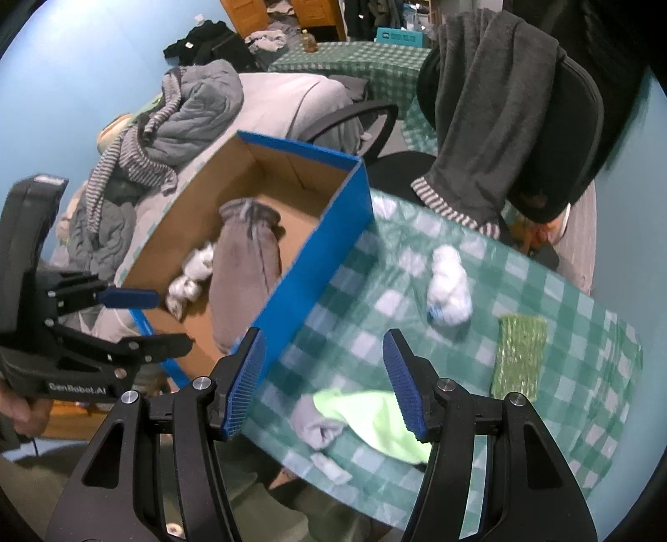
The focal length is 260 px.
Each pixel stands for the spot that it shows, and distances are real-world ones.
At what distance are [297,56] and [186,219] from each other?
5.854ft

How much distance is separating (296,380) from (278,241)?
0.20m

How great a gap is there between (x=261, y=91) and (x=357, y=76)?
590 mm

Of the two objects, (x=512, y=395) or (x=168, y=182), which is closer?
(x=512, y=395)

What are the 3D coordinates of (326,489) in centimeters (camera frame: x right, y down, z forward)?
(0.4, 27.0, 23.1)

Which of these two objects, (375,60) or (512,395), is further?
(375,60)

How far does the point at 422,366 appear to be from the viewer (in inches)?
3.46

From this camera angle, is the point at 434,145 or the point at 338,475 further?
the point at 434,145

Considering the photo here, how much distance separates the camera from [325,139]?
1079 millimetres

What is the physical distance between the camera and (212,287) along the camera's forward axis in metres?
0.33

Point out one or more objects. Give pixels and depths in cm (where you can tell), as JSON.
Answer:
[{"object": "grey sock", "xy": [316, 425], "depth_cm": 23.0}, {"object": "white knotted cloth", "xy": [192, 274], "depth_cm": 34.3}, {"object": "checked table", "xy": [562, 316]}, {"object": "grey fleece pouch", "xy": [244, 267], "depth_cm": 33.1}, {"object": "lime green cloth", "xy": [375, 421], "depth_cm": 22.6}, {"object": "blue-rimmed cardboard box", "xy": [321, 267], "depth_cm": 28.6}]

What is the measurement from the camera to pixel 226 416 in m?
0.07

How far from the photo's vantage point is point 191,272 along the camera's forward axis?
34.4 cm

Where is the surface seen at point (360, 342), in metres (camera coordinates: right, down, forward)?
(0.045, 0.085, 0.295)

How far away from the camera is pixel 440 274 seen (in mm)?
260

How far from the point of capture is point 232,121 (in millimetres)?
1001

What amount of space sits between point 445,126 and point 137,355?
68.7 cm

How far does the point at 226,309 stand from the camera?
319 mm
